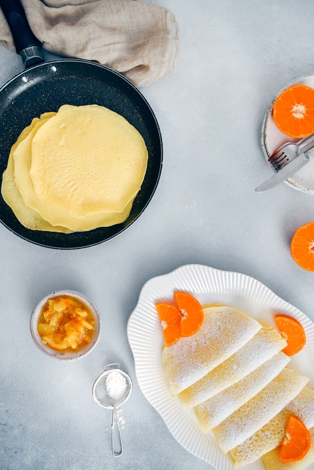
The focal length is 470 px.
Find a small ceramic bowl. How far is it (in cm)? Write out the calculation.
Location: (61, 353)
Edge pixels: (57, 291), (70, 359)
Apparent size = sqrt((70 - 57)**2 + (359 - 291)**2) = 69 px
Real size ~ 9.7 cm
Depth = focal length * real size / apparent size = 470 * 9.7 / 69 = 66.1 cm
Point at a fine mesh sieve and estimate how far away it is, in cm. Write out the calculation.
Location: (112, 396)
Edge pixels: (111, 364), (115, 456)
Apparent size = sqrt((115 - 111)**2 + (456 - 364)**2) = 92 px
Real size ~ 13.6 cm
Depth = focal length * real size / apparent size = 470 * 13.6 / 92 = 69.5 cm
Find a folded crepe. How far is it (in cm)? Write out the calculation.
Location: (235, 366)
Edge pixels: (183, 404), (280, 335)
Apparent size = sqrt((280 - 183)**2 + (404 - 335)**2) = 119 px
Real size ~ 16.9 cm
Depth = focal length * real size / apparent size = 470 * 16.9 / 119 = 66.7 cm
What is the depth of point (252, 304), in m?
0.70
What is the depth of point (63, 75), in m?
0.66
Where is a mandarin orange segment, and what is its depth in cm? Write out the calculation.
Location: (294, 441)
Edge pixels: (290, 461), (298, 418)
Apparent size = sqrt((298 - 290)**2 + (461 - 418)**2) = 44 px
Real size ~ 6.2 cm
Depth = focal length * real size / apparent size = 470 * 6.2 / 44 = 66.2 cm
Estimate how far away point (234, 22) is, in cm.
71.1
